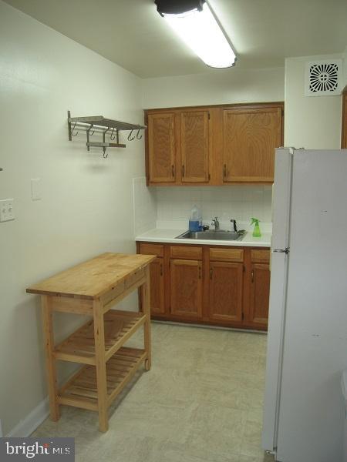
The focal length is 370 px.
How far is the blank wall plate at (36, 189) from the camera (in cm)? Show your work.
Opposite edges: (35, 178), (37, 200)
Real span: about 13.2 cm
Span in pixels = sqrt((37 - 35)^2 + (200 - 178)^2) = 22 px
Distance from the camera = focal length * real span / span in pixels = 370 * 13.2 / 22 = 222.0 cm
